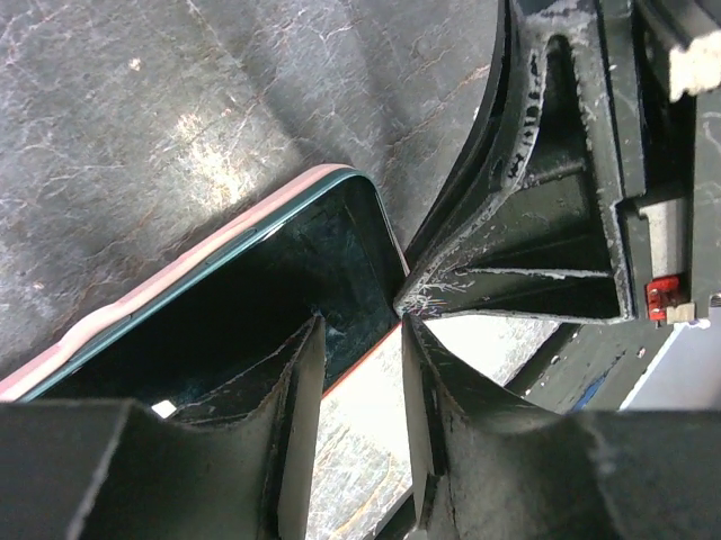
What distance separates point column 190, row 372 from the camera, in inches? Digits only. 5.1
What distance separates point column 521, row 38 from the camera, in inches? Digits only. 3.2
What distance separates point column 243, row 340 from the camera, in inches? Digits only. 5.4
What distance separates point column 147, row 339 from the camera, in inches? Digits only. 4.7
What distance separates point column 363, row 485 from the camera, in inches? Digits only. 8.2
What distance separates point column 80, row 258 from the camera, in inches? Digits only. 4.7
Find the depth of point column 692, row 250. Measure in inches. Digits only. 4.0
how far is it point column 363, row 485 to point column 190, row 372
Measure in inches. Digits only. 4.6
